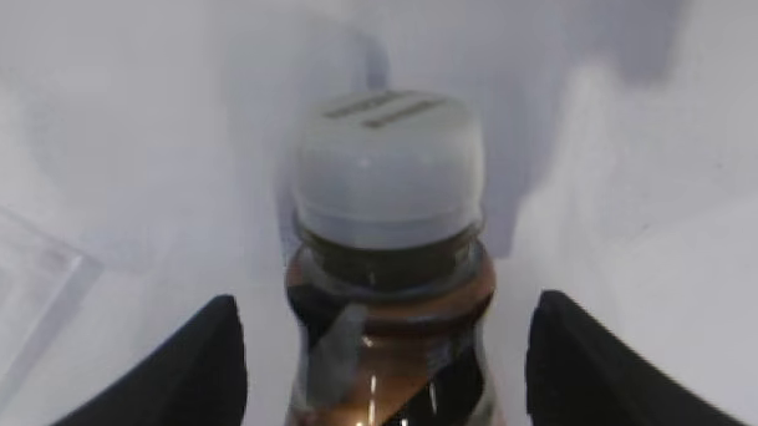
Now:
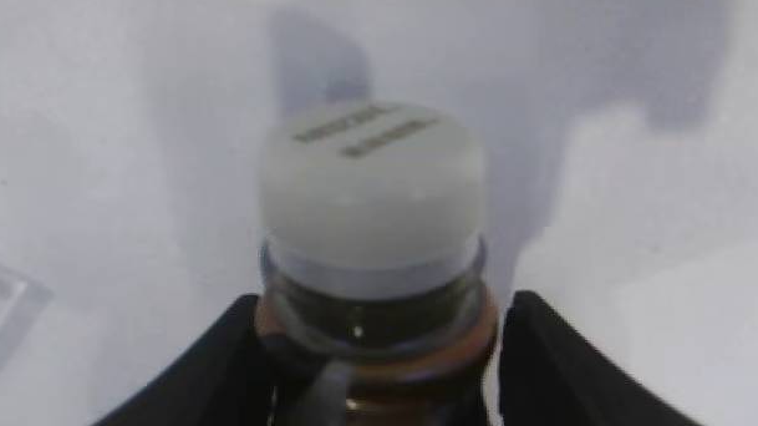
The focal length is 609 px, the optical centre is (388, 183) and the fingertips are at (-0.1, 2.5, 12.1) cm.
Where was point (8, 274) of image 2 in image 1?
[65, 249]
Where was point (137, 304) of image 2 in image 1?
[180, 276]
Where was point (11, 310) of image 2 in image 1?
[67, 281]
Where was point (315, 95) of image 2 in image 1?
[342, 88]
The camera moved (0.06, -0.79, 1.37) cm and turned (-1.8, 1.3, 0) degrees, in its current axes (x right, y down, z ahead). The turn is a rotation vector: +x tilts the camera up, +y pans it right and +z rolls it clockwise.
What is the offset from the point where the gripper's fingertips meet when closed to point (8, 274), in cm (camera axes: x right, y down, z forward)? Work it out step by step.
Same point in image 1: (65, 249)
Lens distortion: small
Corrected for the turn = (65, 249) rotated by (1.8, -1.3, 0) degrees = (48, 230)
Parallax in y = 230 - 274 = -44 px
Pixels from centre = 230 - 183 = 47 px
Depth = (focal length * move down - pixels from centre * move ahead) / parallax = (609 * (-0.79) - 47 * 1.37) / (-44) = (-481.11 - 64.39) / (-44) = -545.5 / (-44) = 12.4 cm
Right of the camera = (x - centre x) * depth / focal length = (8 - 388) * 12.4 / 609 = -7.7 cm
Down from the camera = (y - centre y) * depth / focal length = (274 - 183) * 12.4 / 609 = 1.9 cm
Offset = (right, down, depth) - fingertips = (-7.7, 1.9, 12.4) - (-0.1, 2.5, 12.1) = (-7.6, -0.6, 0.3) cm
Is that point where the fingertips would close? no
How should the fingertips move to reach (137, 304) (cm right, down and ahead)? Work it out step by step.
Same point in image 1: (180, 276)
Lens distortion: small
Corrected for the turn = (180, 276) rotated by (1.8, -1.3, 0) degrees = (165, 257)
Parallax in y = 257 - 304 = -47 px
Pixels from centre = 257 - 183 = 74 px
Depth = (focal length * move down - pixels from centre * move ahead) / parallax = (609 * (-0.79) - 74 * 1.37) / (-47) = (-481.11 - 101.38) / (-47) = -582.49 / (-47) = 12.4 cm
Right of the camera = (x - centre x) * depth / focal length = (137 - 388) * 12.4 / 609 = -5.1 cm
Down from the camera = (y - centre y) * depth / focal length = (304 - 183) * 12.4 / 609 = 2.5 cm
Offset = (right, down, depth) - fingertips = (-5.1, 2.5, 12.4) - (-0.1, 2.5, 12.1) = (-5.0, 0.0, 0.3) cm
Is that point where the fingertips would close? maybe
